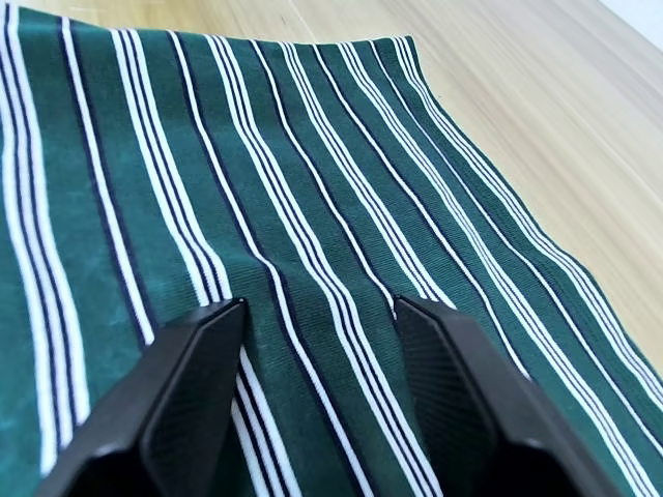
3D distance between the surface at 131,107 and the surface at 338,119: 3.7 inches
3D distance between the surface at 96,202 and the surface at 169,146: 1.3 inches
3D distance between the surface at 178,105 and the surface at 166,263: 2.9 inches
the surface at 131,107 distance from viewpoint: 4.8 inches
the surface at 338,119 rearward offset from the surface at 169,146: 1.9 inches
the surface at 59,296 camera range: 3.6 inches
